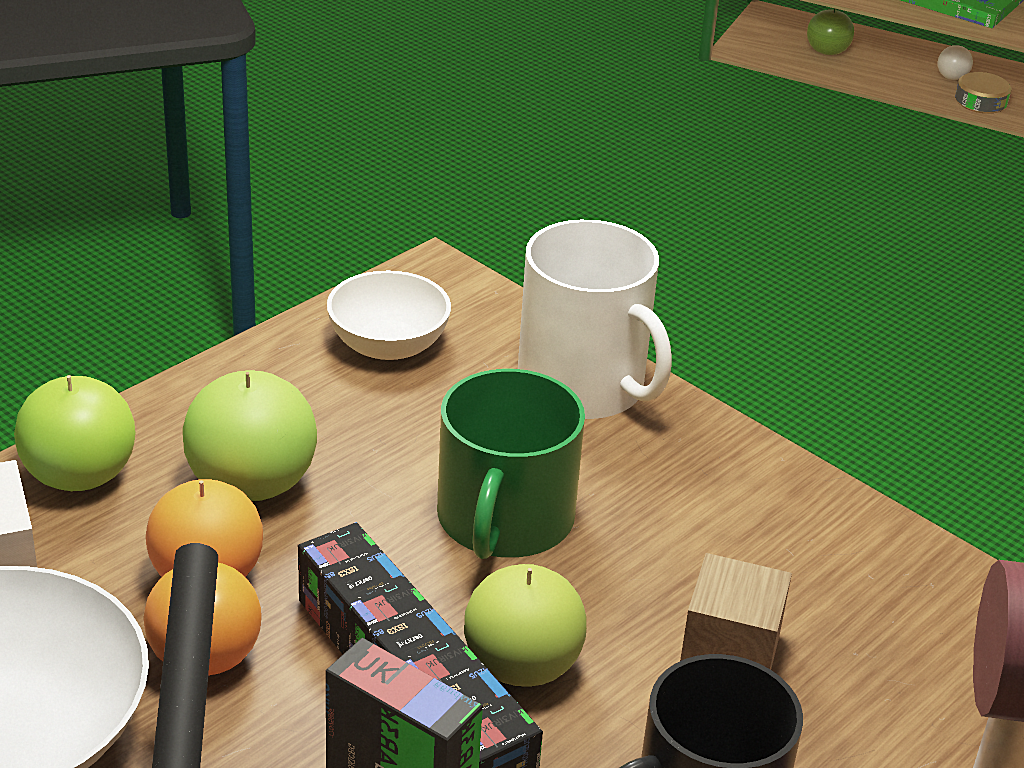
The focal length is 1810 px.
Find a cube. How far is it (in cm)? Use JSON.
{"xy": [736, 610], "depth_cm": 99.5}
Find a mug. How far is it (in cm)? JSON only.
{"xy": [593, 321], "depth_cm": 115.9}
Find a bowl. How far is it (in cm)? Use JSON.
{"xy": [388, 313], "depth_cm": 128.1}
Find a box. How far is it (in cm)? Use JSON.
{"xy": [409, 630], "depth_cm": 97.5}
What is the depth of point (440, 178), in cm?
266.4
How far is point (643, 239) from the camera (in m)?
1.199
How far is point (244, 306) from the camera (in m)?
2.196
